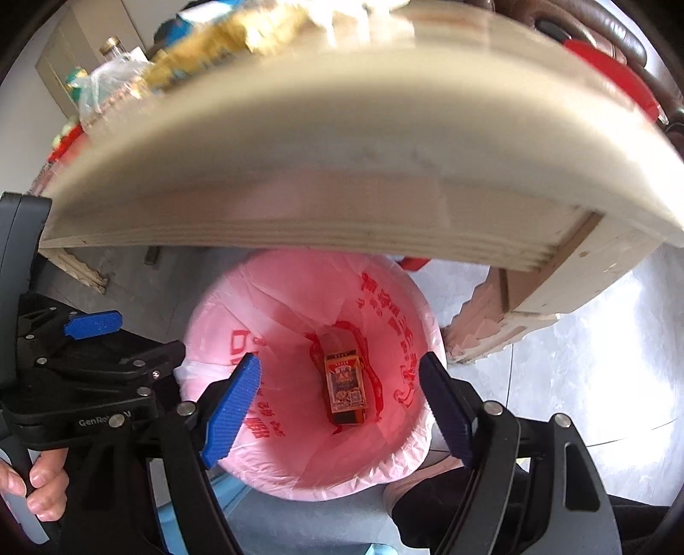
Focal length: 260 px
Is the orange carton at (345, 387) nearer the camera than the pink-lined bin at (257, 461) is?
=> nope
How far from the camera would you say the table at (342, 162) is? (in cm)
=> 8.0
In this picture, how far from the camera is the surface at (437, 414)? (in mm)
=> 89
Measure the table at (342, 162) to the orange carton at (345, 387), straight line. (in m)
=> 0.360
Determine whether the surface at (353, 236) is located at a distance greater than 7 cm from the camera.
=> yep
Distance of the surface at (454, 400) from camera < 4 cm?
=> nope
